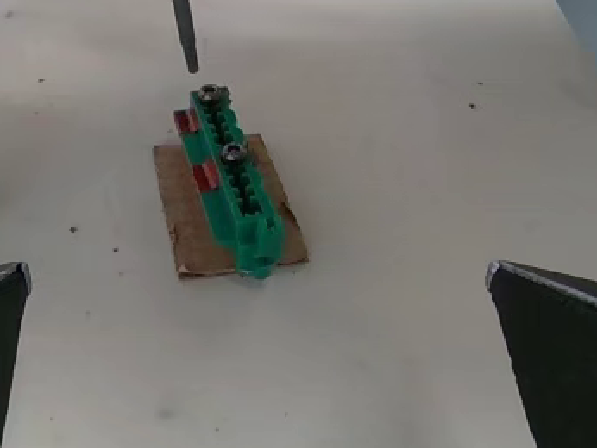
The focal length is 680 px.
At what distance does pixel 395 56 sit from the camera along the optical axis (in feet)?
0.660

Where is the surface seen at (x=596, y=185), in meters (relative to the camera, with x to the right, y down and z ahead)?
(0.070, -0.009, 0.171)

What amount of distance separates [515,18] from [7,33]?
154 mm

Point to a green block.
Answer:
[230,180]

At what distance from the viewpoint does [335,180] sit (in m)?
0.164

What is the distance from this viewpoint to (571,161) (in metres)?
0.177

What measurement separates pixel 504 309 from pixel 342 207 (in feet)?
0.202

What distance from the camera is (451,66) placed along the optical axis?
0.200 m

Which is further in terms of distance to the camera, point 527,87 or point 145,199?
point 527,87

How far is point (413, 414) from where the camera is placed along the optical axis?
124 mm

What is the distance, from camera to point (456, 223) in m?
0.158

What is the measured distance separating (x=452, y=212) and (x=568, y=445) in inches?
3.13

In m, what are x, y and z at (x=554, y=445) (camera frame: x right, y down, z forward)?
(0.032, 0.028, 0.089)

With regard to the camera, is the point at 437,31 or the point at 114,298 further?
the point at 437,31

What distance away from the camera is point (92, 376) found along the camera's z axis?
0.122 metres

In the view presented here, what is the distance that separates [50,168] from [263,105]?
0.188ft

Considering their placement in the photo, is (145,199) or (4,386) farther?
(145,199)

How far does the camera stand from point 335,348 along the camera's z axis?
5.20 inches
